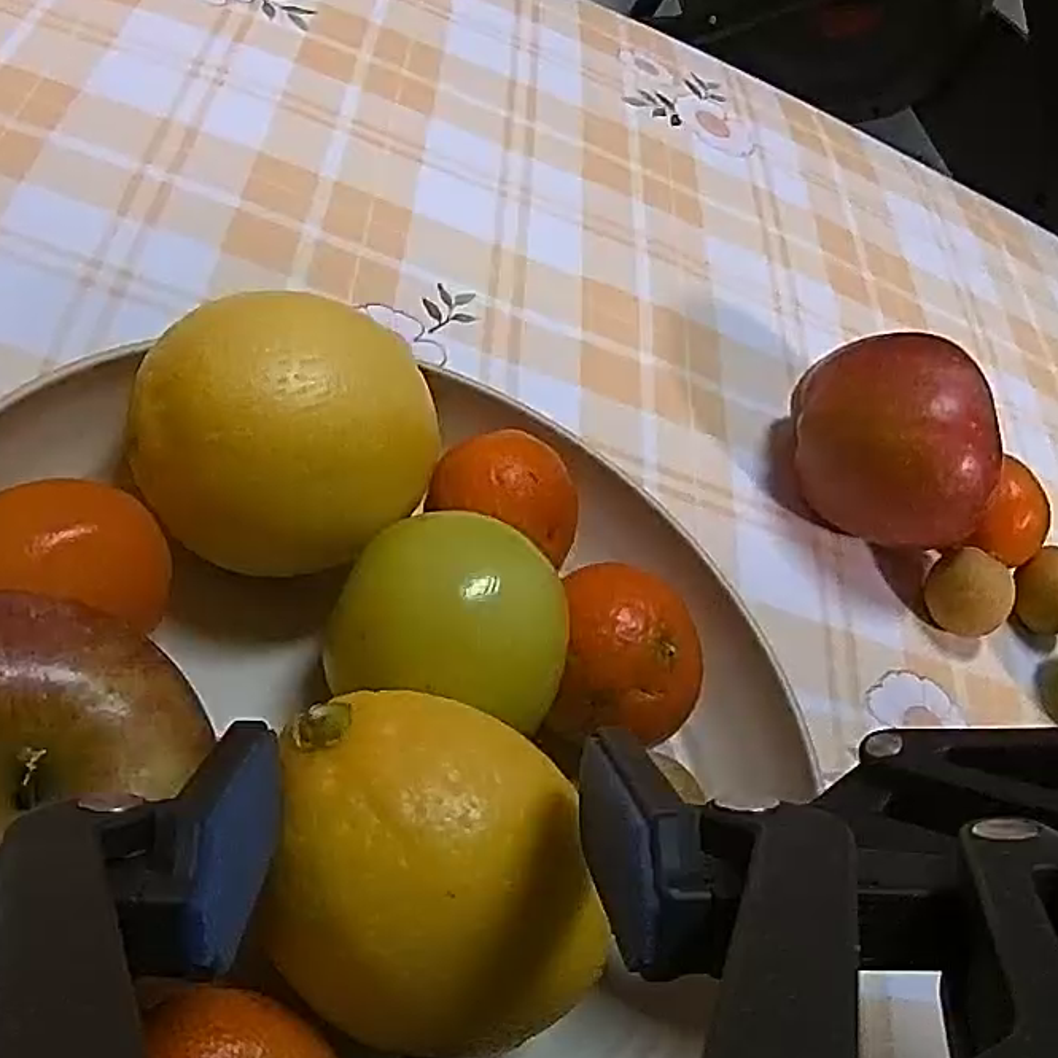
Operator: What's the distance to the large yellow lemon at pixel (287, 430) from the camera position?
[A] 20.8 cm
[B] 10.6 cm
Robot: [A] 20.8 cm
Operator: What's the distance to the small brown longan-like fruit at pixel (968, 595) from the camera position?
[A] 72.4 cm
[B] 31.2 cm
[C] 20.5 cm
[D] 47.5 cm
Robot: [B] 31.2 cm
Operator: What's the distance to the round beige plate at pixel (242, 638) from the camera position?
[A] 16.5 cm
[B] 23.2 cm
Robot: [B] 23.2 cm
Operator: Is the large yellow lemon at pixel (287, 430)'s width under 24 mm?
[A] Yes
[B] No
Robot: [B] No
